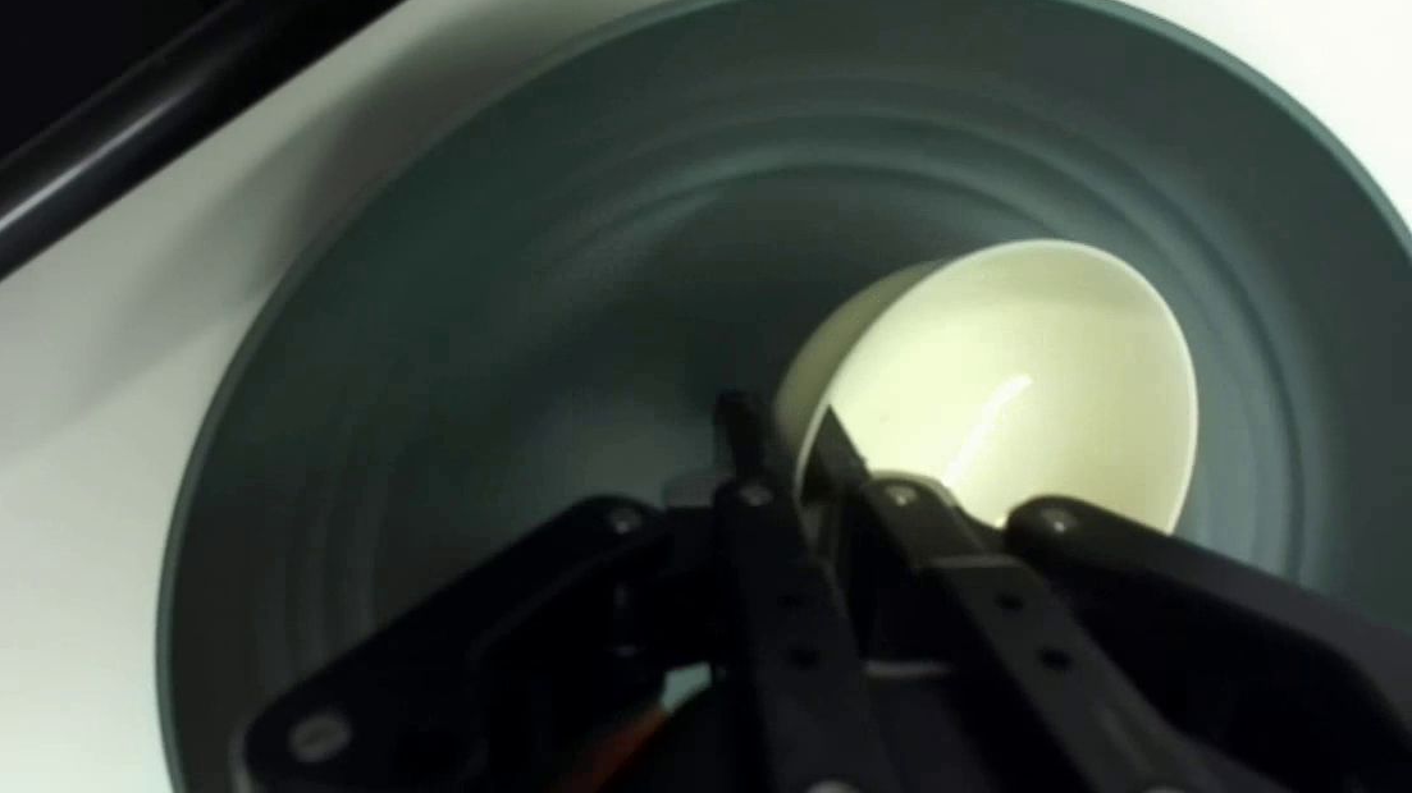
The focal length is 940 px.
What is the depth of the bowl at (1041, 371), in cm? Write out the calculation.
True size ≈ 7.1 cm
Opposite edges: (786, 375), (1196, 388)
Size in pixels = √((1196 - 786)² + (388 - 375)²) = 410 px
Distance from the camera = focal length · true size / size in pixels = 940 · 7.1 / 410 = 16.3 cm
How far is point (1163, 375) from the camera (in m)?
0.16
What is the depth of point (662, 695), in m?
0.13
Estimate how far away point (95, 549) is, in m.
0.20
